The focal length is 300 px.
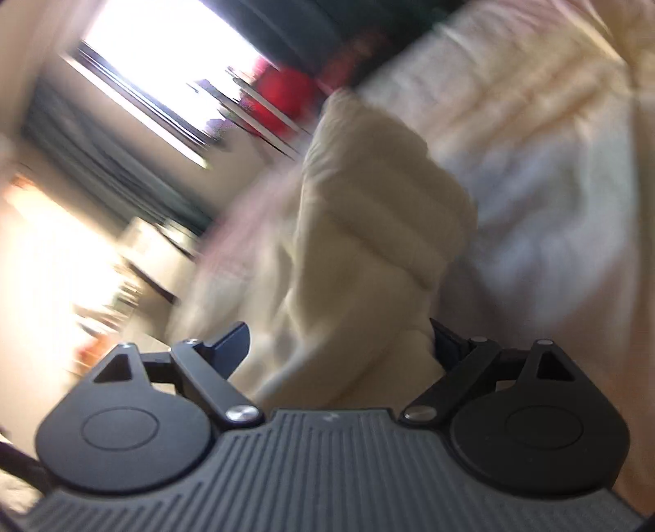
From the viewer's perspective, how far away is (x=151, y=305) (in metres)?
1.303

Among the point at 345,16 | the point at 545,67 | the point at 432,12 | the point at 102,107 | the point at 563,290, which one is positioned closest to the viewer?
the point at 563,290

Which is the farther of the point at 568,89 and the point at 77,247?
the point at 77,247

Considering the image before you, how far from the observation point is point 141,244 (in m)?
1.313

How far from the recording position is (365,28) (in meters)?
1.189

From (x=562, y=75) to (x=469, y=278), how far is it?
258mm

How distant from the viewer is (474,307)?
17.2 centimetres

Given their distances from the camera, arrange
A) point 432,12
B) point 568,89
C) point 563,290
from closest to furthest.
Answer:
point 563,290, point 568,89, point 432,12

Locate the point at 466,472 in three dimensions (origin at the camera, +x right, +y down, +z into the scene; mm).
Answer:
(24, 40, 42)

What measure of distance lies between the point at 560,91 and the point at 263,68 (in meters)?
1.516

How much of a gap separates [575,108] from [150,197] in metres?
2.125

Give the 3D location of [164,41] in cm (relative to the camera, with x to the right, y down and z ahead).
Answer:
(-101.9, -128.4, 127.7)

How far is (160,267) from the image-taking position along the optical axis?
1355 mm

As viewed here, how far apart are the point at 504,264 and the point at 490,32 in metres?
0.439

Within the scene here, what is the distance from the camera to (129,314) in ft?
3.864

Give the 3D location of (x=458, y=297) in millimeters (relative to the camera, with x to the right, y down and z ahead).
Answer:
(80, 27, 185)

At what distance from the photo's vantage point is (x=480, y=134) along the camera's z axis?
0.858 feet

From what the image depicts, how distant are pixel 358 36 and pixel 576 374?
1603mm

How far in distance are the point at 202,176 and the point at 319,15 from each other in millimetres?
1186

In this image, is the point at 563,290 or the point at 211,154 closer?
the point at 563,290

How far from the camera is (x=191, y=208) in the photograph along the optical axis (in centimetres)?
182.7

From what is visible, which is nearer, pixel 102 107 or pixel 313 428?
pixel 313 428

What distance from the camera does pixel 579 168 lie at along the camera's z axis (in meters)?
0.159
